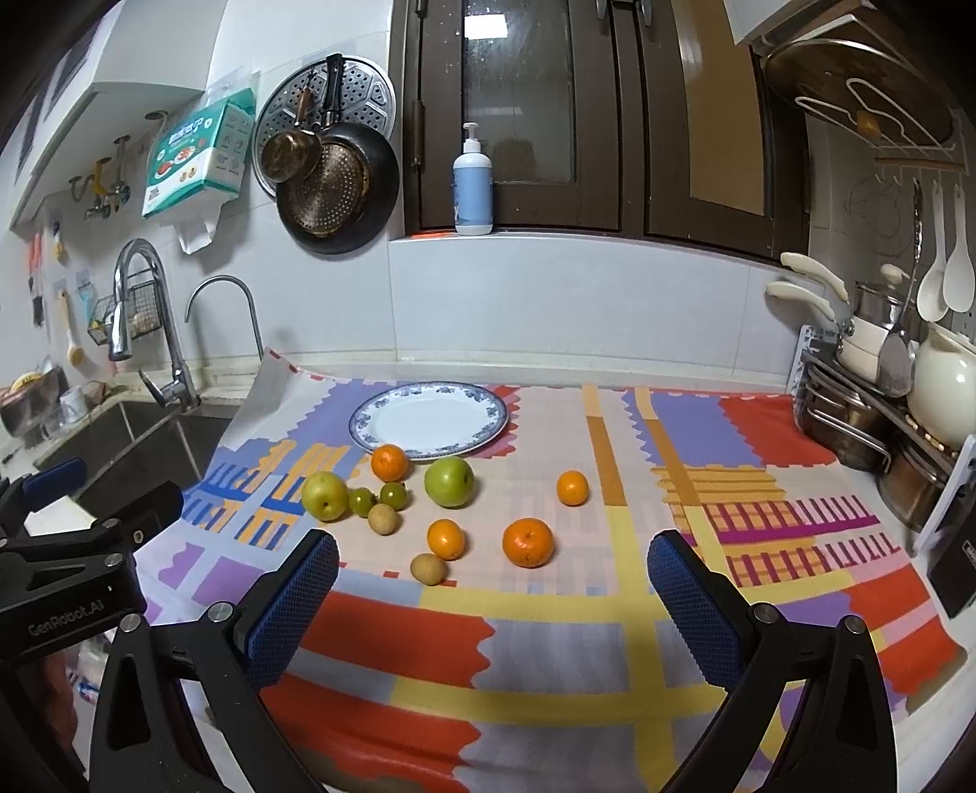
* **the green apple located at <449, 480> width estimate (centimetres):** 4.8
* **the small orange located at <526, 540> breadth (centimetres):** 4.2
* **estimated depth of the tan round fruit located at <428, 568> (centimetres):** 27.4
